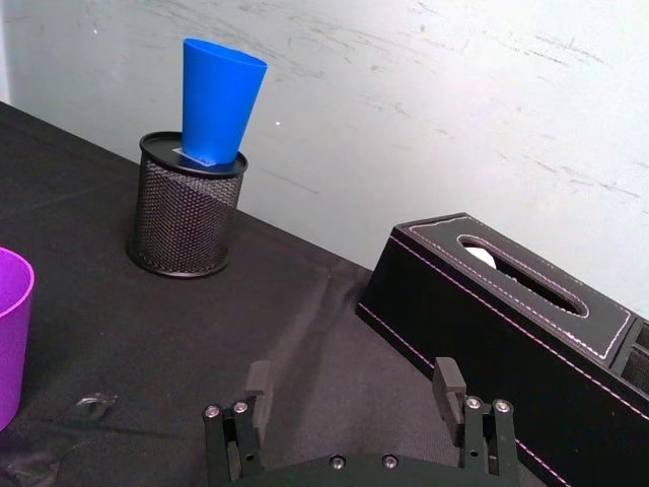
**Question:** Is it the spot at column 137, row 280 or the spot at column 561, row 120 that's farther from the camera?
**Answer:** The spot at column 561, row 120.

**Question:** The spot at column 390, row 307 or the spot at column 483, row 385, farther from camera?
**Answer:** The spot at column 390, row 307.

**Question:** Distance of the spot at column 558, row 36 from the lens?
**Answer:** 512 mm.

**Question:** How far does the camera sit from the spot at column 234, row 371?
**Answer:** 266 mm.

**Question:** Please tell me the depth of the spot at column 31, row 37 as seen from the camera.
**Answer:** 809 mm.

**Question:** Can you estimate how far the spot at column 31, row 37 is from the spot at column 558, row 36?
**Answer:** 960 mm.

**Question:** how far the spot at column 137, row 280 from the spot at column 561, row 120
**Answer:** 563 mm.

